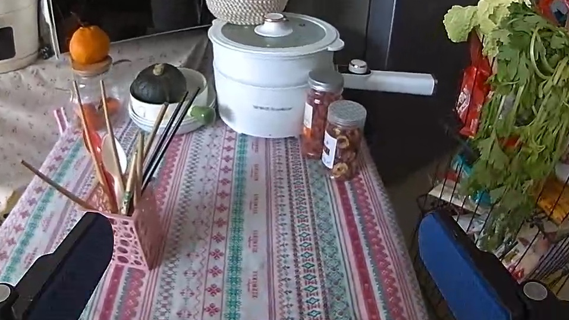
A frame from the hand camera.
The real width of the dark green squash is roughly 4.1 inches.
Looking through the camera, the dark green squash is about 25.2 inches away.
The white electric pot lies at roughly 22.6 inches from the camera.
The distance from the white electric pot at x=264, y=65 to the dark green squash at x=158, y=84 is 8.0 inches.
